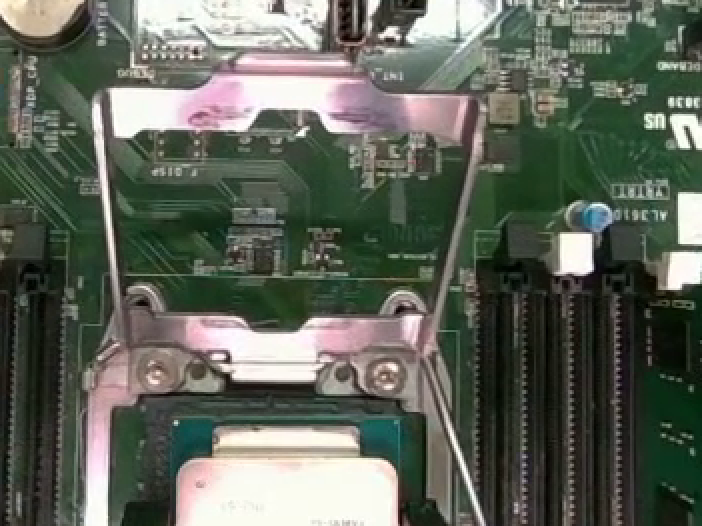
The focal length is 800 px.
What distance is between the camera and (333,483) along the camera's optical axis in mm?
154

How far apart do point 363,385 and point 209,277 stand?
3.9 cm

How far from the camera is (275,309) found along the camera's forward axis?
0.553 feet

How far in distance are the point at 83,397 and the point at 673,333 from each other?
0.118 metres

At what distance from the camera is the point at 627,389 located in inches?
6.85

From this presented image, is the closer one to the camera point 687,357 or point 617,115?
point 687,357

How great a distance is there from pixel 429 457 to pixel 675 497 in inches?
1.81

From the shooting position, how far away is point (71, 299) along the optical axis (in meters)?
0.162

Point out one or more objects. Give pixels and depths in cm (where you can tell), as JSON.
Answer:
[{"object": "green motherboard", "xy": [605, 57], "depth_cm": 18.0}, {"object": "cpu cover", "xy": [285, 109]}]

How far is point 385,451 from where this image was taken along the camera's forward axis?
15.9cm

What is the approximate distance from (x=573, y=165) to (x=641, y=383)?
0.047m

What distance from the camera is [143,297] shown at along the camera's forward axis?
0.537 ft

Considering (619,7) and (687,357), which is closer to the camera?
(687,357)

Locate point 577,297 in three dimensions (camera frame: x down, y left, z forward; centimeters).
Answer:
(0.7, -4.6, 17.3)

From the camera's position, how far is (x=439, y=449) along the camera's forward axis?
0.563ft

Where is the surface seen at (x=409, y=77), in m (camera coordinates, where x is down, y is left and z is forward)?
(-0.040, -0.012, 0.173)

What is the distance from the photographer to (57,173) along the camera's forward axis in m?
0.162
